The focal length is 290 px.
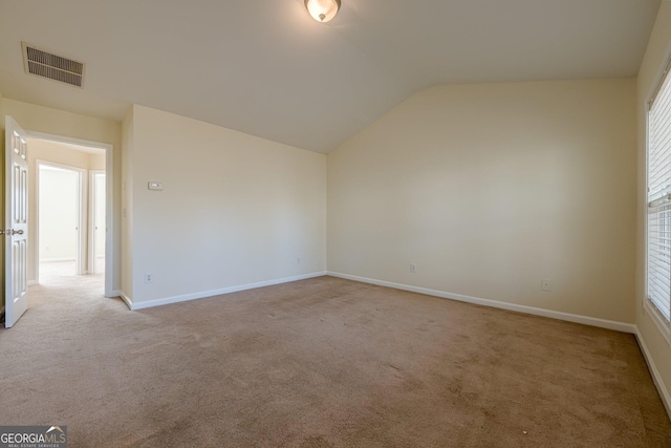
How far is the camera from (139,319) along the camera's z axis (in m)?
3.24

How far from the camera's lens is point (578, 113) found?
3.23 m

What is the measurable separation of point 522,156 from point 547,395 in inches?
107

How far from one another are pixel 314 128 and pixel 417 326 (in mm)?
3434

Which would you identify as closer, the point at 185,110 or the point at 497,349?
the point at 497,349

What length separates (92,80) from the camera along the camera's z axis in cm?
304

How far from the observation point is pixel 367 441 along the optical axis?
1457 mm

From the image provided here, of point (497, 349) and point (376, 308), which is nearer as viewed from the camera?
point (497, 349)

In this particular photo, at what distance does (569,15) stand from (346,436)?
129 inches

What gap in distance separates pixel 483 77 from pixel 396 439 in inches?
153

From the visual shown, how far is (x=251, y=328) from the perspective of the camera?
2.99 metres

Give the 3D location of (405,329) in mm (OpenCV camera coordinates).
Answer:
(708, 1075, 2973)

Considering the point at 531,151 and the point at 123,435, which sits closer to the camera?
the point at 123,435

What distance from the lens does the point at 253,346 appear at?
2566mm

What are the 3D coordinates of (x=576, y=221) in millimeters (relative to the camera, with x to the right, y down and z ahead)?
(2681, -23, 3264)

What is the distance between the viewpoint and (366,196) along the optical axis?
5.21m

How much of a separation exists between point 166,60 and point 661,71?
13.2 ft

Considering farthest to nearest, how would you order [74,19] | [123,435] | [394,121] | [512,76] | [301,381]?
[394,121] > [512,76] > [74,19] > [301,381] > [123,435]

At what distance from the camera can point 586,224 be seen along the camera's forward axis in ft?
10.5

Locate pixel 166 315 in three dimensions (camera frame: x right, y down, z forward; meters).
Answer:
(-1.95, 1.05, 3.38)

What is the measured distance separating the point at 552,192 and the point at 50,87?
5658 millimetres

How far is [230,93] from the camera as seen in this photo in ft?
11.9

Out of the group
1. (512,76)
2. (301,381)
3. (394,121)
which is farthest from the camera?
(394,121)
